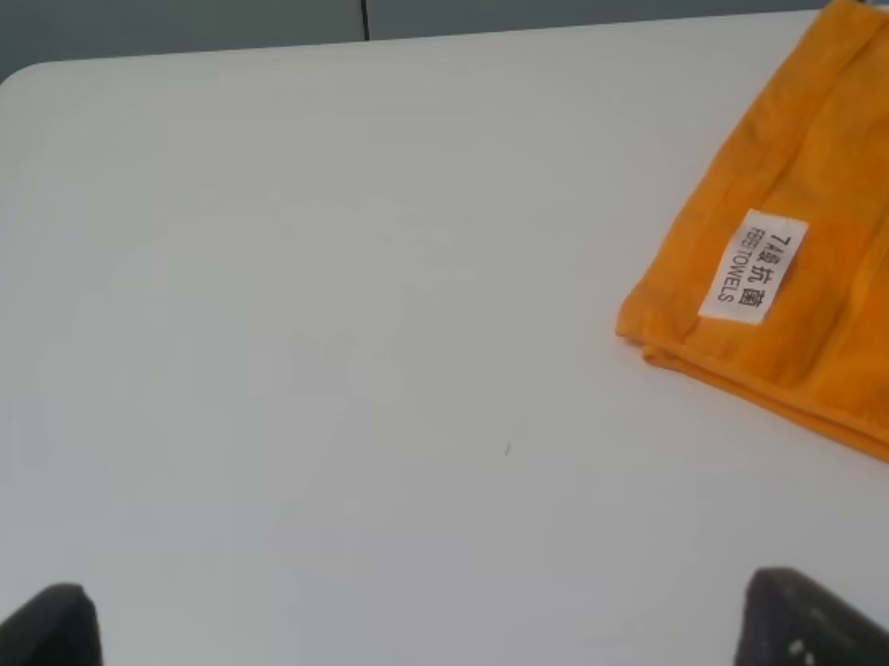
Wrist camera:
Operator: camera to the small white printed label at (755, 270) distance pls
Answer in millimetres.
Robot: About 507 millimetres
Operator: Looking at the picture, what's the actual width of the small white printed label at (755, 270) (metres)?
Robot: About 0.031 metres
